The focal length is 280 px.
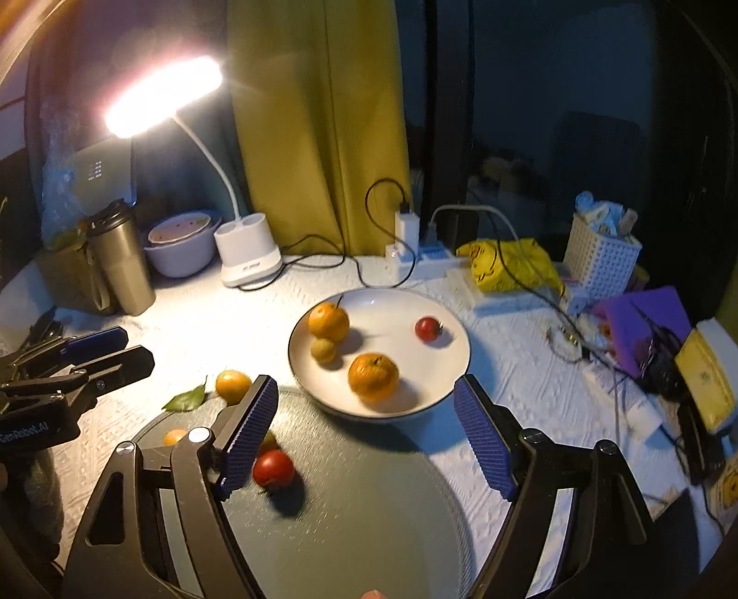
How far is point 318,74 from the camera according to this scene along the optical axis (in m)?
0.285

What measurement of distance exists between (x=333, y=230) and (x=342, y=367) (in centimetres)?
25.8

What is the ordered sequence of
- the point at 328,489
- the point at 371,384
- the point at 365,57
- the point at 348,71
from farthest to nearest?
the point at 348,71 → the point at 365,57 → the point at 371,384 → the point at 328,489

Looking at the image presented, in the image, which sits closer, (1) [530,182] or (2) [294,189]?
(2) [294,189]

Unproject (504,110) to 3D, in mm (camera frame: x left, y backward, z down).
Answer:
(-239, -363, -327)

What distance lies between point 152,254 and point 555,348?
577mm

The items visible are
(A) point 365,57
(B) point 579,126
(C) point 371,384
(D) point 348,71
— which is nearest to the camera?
(C) point 371,384

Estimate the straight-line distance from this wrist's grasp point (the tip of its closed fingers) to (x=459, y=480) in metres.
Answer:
0.137

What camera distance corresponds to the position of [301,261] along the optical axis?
0.464 metres

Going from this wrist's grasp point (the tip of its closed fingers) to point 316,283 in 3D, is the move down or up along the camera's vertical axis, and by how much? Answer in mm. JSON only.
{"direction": "up", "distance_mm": 64}

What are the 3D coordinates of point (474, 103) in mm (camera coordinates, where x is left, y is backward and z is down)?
(-178, -357, -323)

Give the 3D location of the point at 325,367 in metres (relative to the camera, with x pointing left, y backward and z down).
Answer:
(0.039, -0.275, 0.066)

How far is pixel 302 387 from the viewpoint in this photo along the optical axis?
0.748 feet

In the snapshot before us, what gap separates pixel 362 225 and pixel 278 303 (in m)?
0.181

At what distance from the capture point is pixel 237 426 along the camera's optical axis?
2.97 inches

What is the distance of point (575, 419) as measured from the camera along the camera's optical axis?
0.669 feet

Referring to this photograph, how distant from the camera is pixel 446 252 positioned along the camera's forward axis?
420mm

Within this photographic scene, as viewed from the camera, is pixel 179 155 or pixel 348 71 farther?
pixel 179 155

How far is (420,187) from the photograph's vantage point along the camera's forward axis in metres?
0.465

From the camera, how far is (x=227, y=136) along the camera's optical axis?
13.84 inches

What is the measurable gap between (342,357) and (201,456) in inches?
8.98

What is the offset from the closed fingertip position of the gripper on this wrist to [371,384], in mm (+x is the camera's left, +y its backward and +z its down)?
(-4, -95, 31)

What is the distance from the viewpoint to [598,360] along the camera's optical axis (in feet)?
0.799

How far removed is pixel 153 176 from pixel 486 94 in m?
0.636

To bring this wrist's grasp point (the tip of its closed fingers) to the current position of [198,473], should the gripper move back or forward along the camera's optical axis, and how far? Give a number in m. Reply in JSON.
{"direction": "back", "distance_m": 0.077}

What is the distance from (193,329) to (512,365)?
390 millimetres

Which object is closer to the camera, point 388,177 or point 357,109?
point 357,109
